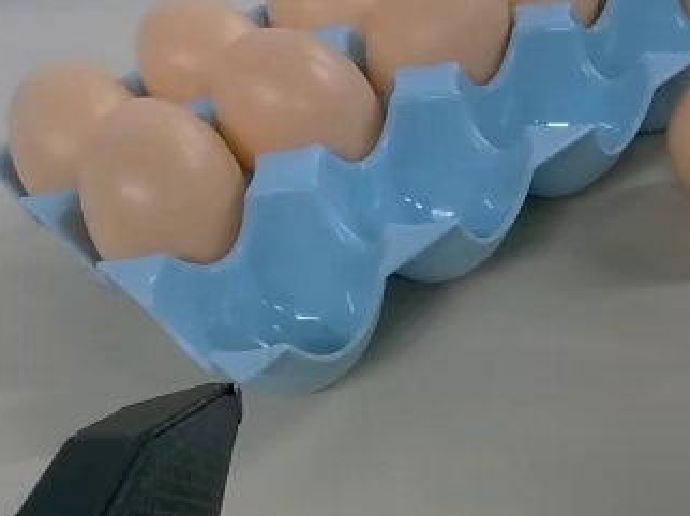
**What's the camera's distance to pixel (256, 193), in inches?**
7.9

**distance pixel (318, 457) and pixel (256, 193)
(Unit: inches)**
2.5

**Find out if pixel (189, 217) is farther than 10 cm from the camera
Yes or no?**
yes

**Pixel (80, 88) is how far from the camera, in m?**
0.243

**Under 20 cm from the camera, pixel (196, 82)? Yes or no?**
no

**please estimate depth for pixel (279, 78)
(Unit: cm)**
22.6

